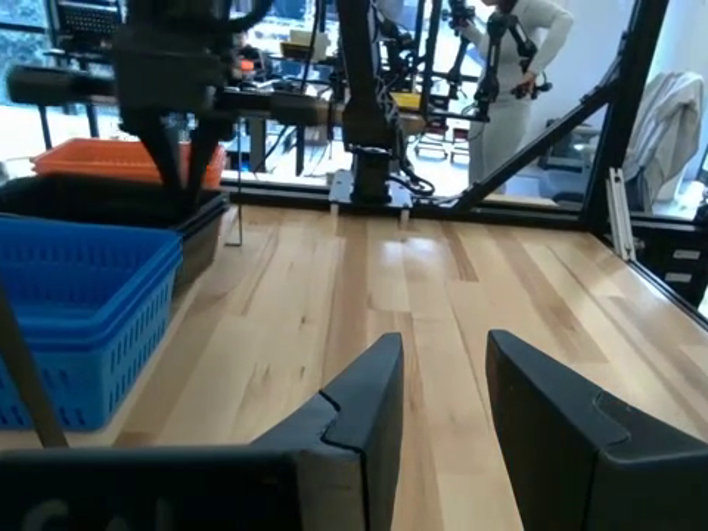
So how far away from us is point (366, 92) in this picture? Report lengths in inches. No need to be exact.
24 inches.
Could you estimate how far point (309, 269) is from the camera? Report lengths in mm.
554 millimetres.
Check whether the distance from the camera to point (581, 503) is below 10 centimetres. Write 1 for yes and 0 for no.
1
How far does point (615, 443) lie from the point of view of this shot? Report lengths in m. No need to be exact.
0.06 metres.
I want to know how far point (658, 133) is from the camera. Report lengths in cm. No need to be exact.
213 centimetres.
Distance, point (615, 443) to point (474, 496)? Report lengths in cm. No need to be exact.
26 centimetres.
